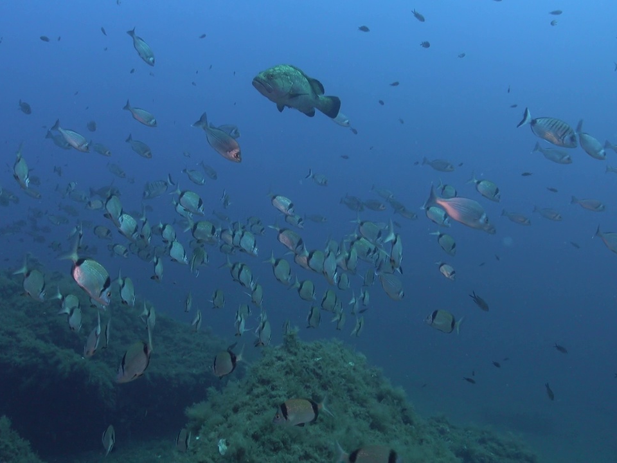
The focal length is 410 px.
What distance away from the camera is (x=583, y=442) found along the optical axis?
2329 centimetres

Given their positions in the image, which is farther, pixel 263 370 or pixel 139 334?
pixel 139 334

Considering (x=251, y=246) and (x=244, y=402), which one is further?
(x=251, y=246)

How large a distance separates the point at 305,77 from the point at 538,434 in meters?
26.7

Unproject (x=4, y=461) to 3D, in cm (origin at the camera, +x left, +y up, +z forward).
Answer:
(550, -416, 695)

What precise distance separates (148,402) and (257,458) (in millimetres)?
8026

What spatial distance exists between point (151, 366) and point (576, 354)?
64287 mm

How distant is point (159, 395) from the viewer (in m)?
11.1

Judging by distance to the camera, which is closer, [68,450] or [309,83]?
[309,83]

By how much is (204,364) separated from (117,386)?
9.30ft

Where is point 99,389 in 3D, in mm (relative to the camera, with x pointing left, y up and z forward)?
(5092, -3844, 9548)

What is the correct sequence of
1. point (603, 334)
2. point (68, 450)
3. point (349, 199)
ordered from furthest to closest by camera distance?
point (603, 334) > point (349, 199) > point (68, 450)

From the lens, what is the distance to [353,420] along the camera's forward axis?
533 centimetres

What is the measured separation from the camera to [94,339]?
5429 mm

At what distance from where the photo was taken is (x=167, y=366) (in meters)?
11.5

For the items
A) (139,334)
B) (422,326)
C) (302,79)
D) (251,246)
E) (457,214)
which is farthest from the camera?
(422,326)

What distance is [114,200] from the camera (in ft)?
18.8

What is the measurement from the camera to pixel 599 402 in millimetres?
36874

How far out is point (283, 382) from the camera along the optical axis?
216 inches

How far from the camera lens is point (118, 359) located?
35.8ft

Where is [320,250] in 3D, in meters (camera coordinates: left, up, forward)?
(-0.19, -0.33, 7.11)

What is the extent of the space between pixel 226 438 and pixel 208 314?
128ft

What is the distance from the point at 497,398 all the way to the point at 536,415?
183 inches
